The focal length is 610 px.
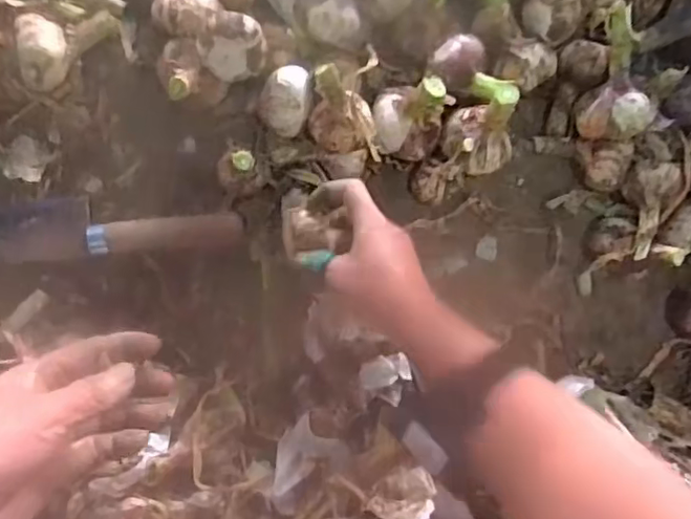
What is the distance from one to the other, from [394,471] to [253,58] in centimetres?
34.1

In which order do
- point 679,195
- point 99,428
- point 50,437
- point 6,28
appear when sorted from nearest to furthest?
point 50,437
point 99,428
point 6,28
point 679,195

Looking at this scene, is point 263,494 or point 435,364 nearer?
point 435,364

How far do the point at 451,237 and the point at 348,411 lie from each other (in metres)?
0.176

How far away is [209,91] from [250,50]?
0.203 feet

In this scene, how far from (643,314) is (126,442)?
0.491 metres

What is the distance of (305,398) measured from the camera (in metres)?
0.509

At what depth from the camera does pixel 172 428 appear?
1.582 feet

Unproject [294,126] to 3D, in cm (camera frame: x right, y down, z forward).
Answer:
(-4.2, -10.6, 49.0)

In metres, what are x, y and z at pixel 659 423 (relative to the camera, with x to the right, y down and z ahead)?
(0.285, 0.150, 0.563)

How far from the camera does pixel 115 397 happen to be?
30.4cm

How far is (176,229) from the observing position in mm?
487

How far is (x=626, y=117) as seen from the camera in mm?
512

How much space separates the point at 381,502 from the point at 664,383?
1.004 feet

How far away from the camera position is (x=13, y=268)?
47.7 cm

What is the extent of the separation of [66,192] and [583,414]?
41.4cm

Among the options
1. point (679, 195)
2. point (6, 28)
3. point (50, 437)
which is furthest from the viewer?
point (679, 195)

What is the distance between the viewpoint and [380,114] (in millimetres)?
513

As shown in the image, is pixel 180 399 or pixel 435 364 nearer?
pixel 435 364

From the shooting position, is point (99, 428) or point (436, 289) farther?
point (436, 289)

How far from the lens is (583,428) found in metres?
0.308

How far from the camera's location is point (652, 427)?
0.561 m

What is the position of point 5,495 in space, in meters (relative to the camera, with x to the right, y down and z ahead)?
(-0.158, 0.110, 0.270)
